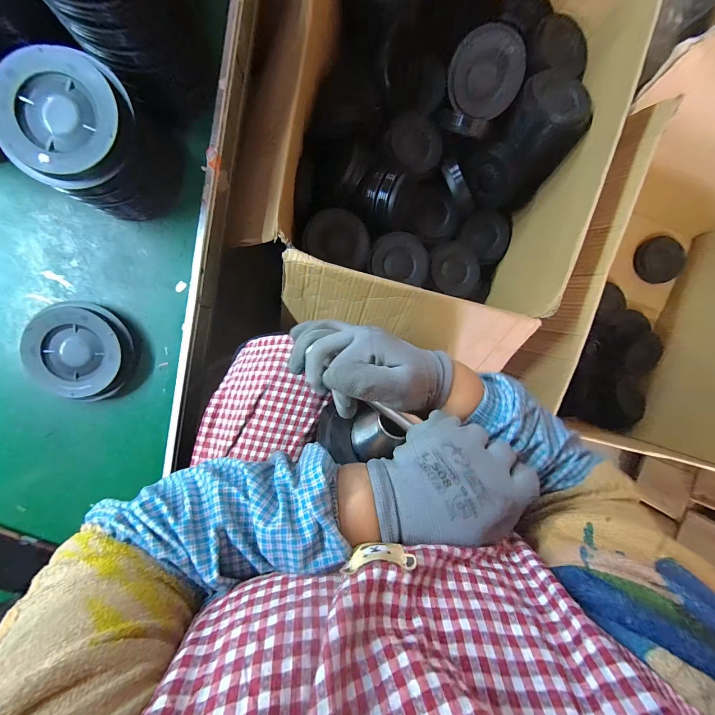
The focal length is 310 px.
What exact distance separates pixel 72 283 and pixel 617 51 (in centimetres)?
88.9

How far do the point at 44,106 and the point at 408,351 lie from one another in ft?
1.325

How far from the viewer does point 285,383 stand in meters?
0.344

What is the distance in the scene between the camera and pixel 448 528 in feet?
0.713

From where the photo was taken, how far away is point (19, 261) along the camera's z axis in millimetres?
388

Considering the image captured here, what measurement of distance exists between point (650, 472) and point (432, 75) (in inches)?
55.88

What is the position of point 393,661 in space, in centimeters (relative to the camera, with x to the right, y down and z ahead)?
(1.8, 15.1, 15.5)

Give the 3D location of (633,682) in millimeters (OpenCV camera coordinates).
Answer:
(130, 153, 147)

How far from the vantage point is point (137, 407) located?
0.426 metres

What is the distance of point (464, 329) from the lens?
52.5cm

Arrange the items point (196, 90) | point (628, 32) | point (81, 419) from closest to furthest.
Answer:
point (196, 90)
point (81, 419)
point (628, 32)

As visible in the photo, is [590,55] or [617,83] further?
[590,55]

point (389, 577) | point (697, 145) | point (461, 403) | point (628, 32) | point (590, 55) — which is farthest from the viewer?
point (697, 145)

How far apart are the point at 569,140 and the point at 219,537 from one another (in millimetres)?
793

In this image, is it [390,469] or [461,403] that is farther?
[461,403]

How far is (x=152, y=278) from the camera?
0.404 metres

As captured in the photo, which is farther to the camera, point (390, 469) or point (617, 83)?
point (617, 83)

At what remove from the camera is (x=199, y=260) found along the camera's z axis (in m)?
0.409

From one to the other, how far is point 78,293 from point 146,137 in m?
0.208

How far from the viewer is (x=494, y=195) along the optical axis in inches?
25.24

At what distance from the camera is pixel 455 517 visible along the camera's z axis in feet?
0.709

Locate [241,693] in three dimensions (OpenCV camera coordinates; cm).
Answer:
(-5.3, 15.2, 14.1)

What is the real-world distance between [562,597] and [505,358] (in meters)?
0.422
